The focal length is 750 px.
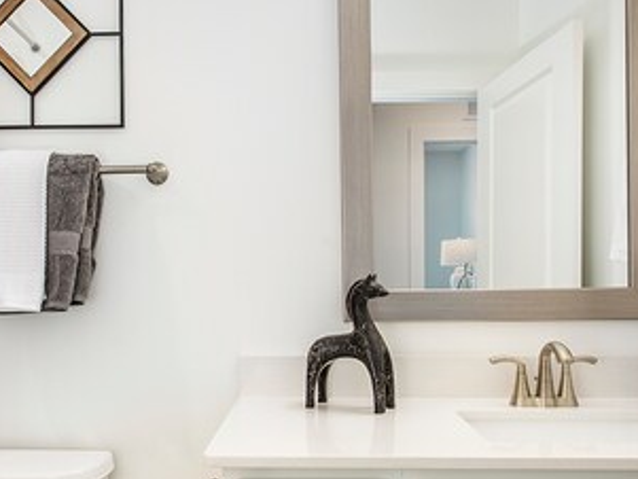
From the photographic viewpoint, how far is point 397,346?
1.70 meters

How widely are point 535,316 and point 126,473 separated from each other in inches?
38.7

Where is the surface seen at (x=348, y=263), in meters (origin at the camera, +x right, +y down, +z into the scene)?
(0.06, 0.06, 1.69)

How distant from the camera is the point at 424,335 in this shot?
5.59 ft

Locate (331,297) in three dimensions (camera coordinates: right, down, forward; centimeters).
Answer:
(3, 13, 170)

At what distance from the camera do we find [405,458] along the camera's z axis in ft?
3.80

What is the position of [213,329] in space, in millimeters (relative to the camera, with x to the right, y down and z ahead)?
(-244, 206, 1689)

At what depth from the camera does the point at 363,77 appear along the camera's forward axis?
1697 mm

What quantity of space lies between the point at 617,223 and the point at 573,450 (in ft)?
2.16

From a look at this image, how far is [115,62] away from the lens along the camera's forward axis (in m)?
1.70

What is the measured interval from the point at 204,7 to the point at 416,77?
504mm

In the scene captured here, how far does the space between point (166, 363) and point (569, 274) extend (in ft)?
3.01

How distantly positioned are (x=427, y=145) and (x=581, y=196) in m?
0.36

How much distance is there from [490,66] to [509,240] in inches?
15.0

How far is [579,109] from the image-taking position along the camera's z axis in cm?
172

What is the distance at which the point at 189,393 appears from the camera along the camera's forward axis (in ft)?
5.51

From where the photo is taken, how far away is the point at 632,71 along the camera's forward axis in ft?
5.67

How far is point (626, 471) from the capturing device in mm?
1180
